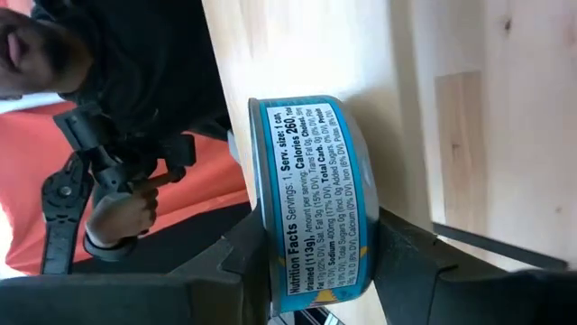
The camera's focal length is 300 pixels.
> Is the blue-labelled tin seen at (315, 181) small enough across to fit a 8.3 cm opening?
yes
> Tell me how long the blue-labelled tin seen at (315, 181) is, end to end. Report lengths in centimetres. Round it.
Based on the photo, the length of the blue-labelled tin seen at (315, 181) is estimated at 7 cm.
